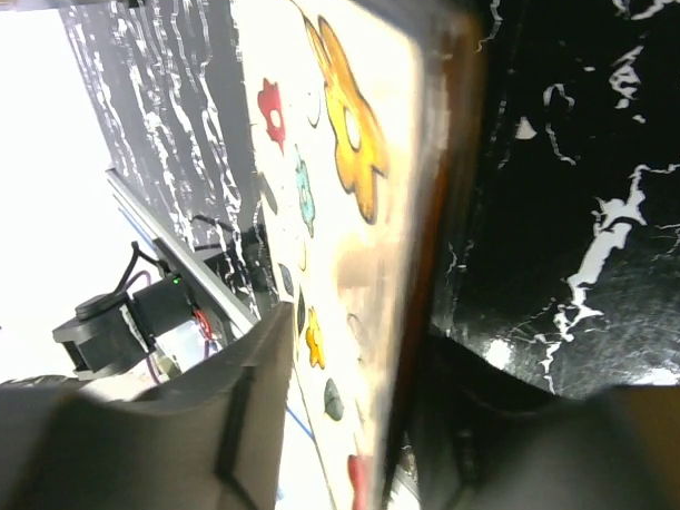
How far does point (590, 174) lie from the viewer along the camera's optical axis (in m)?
0.121

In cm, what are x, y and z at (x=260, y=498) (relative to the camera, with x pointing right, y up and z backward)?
(-1.7, -5.2, -9.2)

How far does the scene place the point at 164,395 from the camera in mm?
73

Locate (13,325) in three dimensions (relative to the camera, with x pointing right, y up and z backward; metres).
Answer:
(-0.562, -0.122, -0.757)

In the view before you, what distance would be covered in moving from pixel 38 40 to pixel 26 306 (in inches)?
17.06

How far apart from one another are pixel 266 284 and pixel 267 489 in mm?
265

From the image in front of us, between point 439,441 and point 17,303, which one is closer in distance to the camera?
point 439,441

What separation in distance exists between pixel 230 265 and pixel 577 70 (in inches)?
13.54

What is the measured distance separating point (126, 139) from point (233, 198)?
270 millimetres

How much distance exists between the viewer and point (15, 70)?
586 millimetres

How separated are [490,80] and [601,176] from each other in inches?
1.72

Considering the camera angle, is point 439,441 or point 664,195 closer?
point 439,441

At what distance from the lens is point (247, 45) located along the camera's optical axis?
0.221m

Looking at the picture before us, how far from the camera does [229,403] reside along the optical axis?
0.071 m

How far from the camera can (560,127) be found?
0.399 ft

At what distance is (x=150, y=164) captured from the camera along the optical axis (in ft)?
1.582

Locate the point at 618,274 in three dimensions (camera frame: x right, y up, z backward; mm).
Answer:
(82, -6, -126)

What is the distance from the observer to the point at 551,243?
0.139m

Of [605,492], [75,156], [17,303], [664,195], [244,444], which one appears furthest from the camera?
[17,303]

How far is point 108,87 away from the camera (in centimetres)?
48.3

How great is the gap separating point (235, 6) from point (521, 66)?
6.43 inches

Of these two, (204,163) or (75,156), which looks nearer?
(204,163)

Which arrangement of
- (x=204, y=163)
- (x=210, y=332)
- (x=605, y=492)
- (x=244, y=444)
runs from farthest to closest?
(x=210, y=332)
(x=204, y=163)
(x=244, y=444)
(x=605, y=492)
